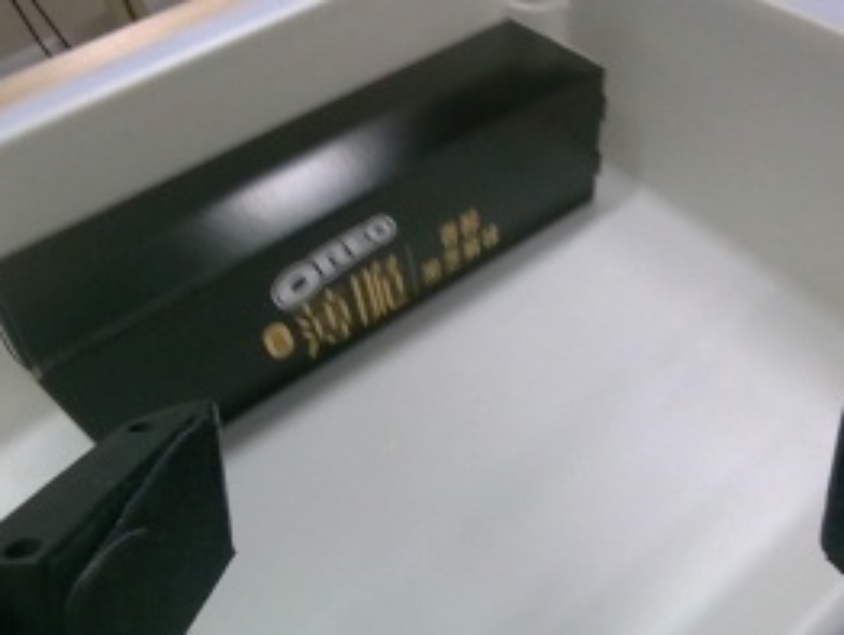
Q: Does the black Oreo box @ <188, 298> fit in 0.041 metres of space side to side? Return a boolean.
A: False
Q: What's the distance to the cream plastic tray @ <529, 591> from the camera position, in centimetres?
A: Approximately 18.4 centimetres.
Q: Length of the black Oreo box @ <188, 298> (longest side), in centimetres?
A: Approximately 18.5 centimetres.
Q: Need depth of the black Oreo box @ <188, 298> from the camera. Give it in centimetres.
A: Approximately 17.8 centimetres.
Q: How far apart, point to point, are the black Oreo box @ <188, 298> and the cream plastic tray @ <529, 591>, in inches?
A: Approximately 4.6 inches.
